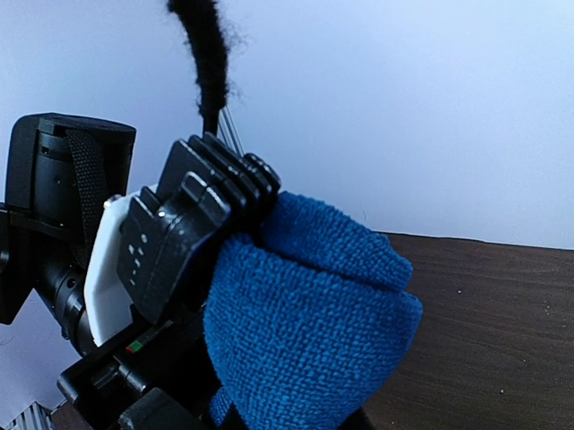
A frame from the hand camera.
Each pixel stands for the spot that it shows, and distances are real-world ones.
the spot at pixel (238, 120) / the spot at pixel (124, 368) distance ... 68 cm.
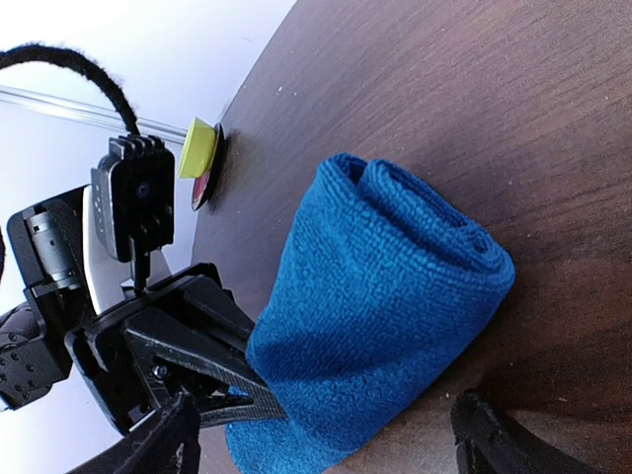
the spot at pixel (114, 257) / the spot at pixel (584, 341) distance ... 18 cm.
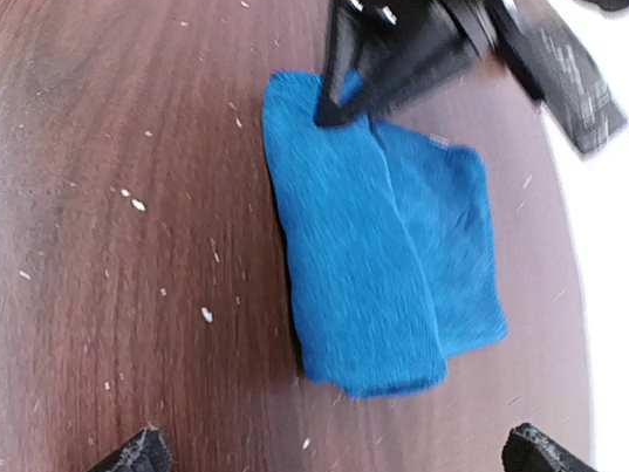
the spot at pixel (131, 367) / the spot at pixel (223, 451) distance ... 5 cm.
